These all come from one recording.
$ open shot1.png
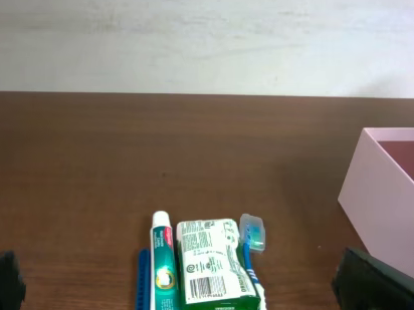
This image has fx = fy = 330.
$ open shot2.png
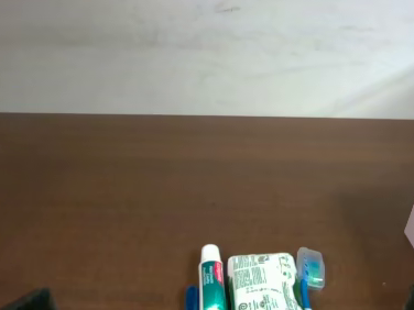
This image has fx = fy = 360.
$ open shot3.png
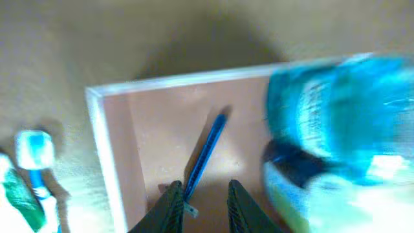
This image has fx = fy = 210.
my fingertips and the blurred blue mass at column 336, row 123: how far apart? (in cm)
9.4 centimetres
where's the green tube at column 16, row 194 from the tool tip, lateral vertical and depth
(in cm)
19.1 centimetres to the left, 8.9 centimetres down and 8.2 centimetres forward
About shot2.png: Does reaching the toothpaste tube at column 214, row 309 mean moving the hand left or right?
left
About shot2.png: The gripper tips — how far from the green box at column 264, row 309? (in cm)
16.7 centimetres
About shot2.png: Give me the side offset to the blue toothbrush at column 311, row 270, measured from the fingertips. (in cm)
6.8 centimetres to the right
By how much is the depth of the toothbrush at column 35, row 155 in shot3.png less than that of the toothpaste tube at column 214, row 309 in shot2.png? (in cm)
5.8 centimetres
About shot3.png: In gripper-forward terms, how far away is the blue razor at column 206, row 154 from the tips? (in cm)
12.8 centimetres
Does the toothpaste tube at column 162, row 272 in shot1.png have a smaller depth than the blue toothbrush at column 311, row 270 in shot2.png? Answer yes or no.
yes
